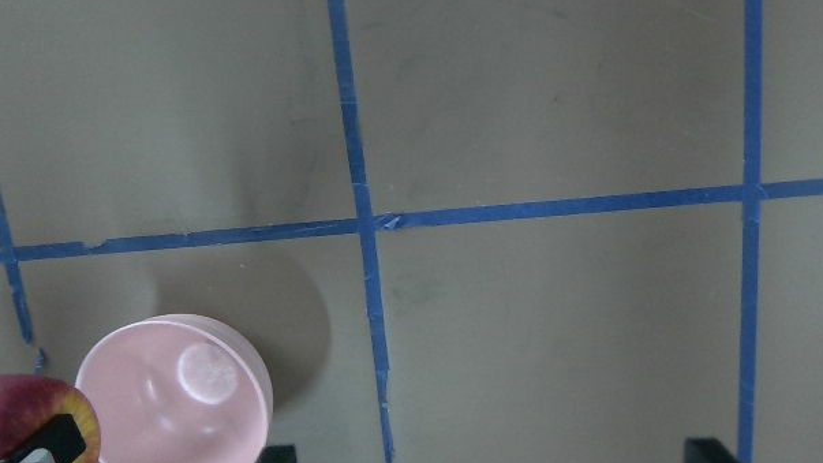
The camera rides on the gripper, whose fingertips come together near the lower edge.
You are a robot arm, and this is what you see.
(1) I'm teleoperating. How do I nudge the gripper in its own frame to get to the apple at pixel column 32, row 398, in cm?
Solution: 20.2 centimeters to the left; 3.4 centimeters down; 12.6 centimeters forward.
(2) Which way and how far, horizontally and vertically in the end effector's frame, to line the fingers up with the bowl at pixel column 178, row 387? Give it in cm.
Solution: 19.5 centimeters to the left; 8.0 centimeters down.
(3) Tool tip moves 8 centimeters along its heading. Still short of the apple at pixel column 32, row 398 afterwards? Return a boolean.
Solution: True
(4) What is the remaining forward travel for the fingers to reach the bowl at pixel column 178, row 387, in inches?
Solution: 10.6 inches.
